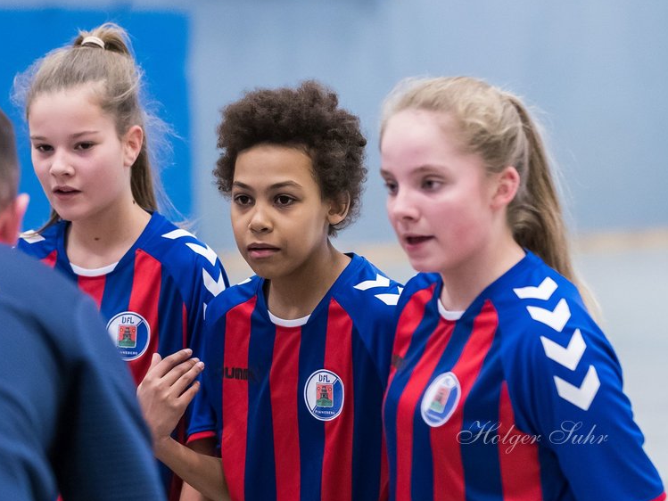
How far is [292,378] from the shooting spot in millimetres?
5044

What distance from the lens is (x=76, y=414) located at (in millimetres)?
2959

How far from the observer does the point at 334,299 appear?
16.5ft

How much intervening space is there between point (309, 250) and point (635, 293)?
18.3 m

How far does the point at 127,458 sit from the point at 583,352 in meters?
1.12

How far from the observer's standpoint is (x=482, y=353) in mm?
4145

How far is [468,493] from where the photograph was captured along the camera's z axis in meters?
4.09

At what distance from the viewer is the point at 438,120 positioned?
431 cm

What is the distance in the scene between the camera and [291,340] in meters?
5.07

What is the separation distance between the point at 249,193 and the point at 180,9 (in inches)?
806

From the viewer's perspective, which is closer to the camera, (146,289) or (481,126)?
(481,126)

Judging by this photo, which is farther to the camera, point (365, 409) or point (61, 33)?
point (61, 33)

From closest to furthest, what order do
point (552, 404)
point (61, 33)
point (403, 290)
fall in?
1. point (552, 404)
2. point (403, 290)
3. point (61, 33)

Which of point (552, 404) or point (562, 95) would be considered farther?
point (562, 95)

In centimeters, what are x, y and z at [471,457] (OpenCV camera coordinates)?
(19, 29, 407)

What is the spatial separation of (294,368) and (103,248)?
2.37 feet

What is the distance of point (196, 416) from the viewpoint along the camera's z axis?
5320 millimetres

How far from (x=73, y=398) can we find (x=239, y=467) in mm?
2189

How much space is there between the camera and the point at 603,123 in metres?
31.5

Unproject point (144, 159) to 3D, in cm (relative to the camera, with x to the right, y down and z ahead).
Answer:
(-39, -19, 597)

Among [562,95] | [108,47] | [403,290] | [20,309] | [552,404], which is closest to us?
[20,309]

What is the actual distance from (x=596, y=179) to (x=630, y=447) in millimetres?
27445

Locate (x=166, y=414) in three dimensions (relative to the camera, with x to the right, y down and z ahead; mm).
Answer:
(-282, 276, 4920)
